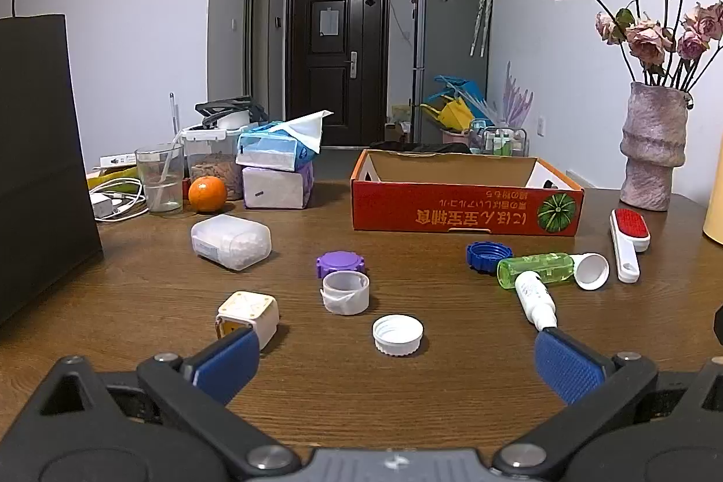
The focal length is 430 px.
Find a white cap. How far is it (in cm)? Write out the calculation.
Location: (398, 333)
Edge pixels: (373, 335), (422, 335)
Apparent size = 422 − 373 = 49 px
Real size ≈ 4.0 cm
Distance = focal length × real size ÷ apparent size = 430 × 4.0 ÷ 49 = 35.1 cm
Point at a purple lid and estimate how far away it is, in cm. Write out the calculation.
Location: (347, 265)
Edge pixels: (316, 266), (363, 258)
Apparent size = √((363 − 316)² + (266 − 258)²) = 48 px
Real size ≈ 5.2 cm
Distance = focal length × real size ÷ apparent size = 430 × 5.2 ÷ 48 = 46.6 cm
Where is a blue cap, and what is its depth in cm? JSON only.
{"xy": [482, 257], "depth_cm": 47.7}
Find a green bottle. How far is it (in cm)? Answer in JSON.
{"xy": [556, 267], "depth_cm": 45.4}
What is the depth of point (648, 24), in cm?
53.2
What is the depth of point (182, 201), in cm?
66.0
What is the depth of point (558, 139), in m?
1.847
